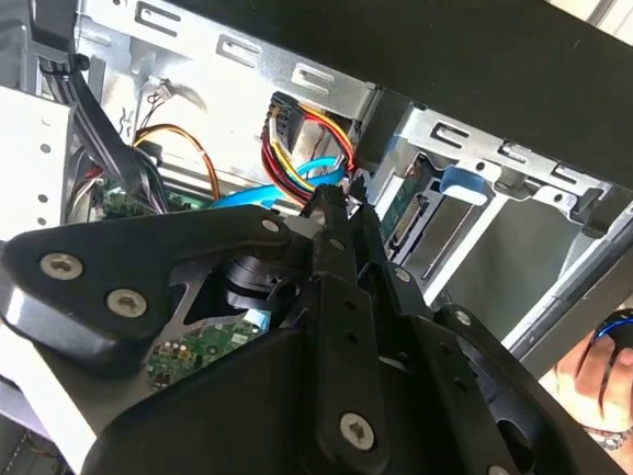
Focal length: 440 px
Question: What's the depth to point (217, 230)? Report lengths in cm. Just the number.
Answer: 10.0

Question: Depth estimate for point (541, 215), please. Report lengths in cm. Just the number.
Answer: 22.5

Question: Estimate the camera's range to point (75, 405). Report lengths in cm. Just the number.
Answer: 6.1

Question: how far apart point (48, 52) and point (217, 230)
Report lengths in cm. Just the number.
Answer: 7.3

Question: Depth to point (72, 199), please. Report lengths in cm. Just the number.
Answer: 31.0

